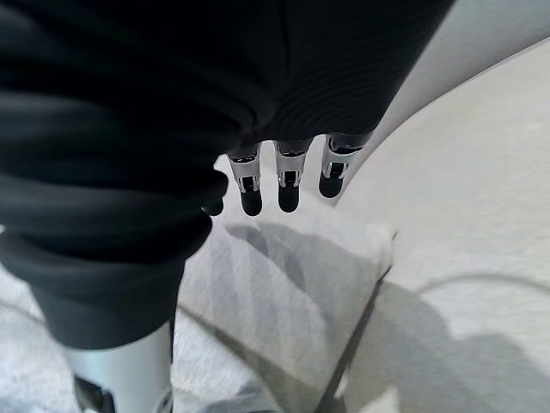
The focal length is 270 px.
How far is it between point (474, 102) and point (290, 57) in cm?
43.8

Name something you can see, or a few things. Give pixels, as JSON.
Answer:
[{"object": "cushion", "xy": [292, 283]}]

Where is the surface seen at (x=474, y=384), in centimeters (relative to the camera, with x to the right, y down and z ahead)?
(14.5, 11.2, 18.4)

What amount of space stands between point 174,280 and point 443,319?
24.0 cm

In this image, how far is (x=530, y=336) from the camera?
0.181m

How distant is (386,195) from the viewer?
0.368 meters

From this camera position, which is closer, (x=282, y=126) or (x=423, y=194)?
(x=282, y=126)

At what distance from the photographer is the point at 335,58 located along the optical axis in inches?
2.72

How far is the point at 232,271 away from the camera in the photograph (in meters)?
0.213

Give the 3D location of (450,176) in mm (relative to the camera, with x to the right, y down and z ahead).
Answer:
(218, -50, 315)

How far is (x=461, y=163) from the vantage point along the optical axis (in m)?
0.316

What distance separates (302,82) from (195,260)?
157 millimetres

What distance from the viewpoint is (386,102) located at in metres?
0.092

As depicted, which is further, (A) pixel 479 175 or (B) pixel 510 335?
(A) pixel 479 175

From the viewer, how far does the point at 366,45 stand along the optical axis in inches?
2.58

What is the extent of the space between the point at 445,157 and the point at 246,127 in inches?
14.08

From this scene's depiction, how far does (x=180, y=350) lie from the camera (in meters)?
0.156
